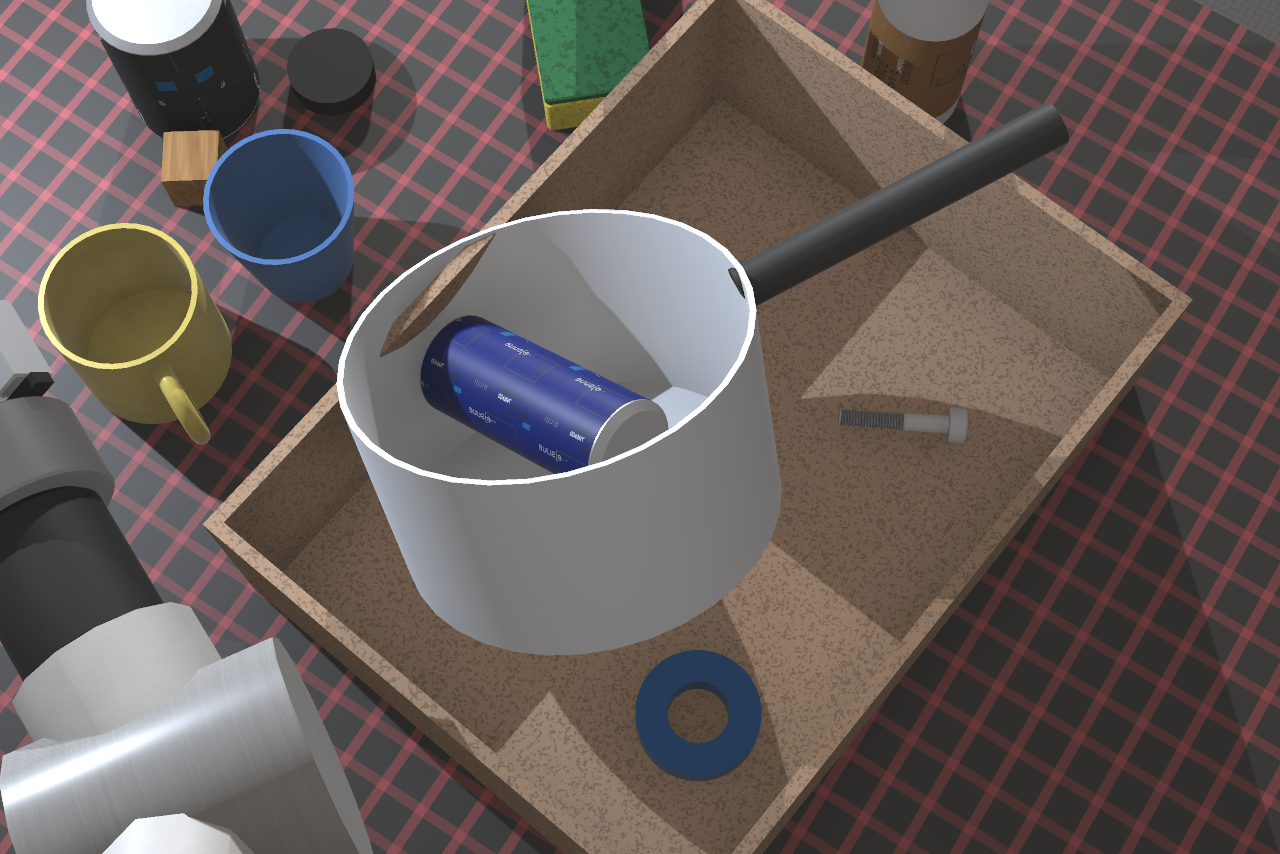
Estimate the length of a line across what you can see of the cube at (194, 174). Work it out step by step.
Real size ≈ 4.3 cm
Edges: (194, 131), (194, 205)
Apparent size = 205 − 131 = 74 px
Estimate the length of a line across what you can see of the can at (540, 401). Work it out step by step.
Real size ≈ 5.2 cm
Edges: (515, 452), (563, 357)
Apparent size = √((563 − 515)² + (452 − 357)²) = 106 px
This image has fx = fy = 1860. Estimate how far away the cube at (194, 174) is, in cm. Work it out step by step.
Depth = focal length × real size / apparent size = 1860 × 4.3 / 74 = 108.1 cm
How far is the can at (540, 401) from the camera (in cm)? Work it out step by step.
Depth = focal length × real size / apparent size = 1860 × 5.2 / 106 = 91.2 cm
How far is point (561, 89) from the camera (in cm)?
106.4
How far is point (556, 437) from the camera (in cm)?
88.0
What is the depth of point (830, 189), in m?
1.079
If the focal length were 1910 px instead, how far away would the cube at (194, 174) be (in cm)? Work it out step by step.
Depth = focal length × real size / apparent size = 1910 × 4.3 / 74 = 111.0 cm
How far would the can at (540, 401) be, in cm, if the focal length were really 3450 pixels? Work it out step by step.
Depth = focal length × real size / apparent size = 3450 × 5.2 / 106 = 169.2 cm
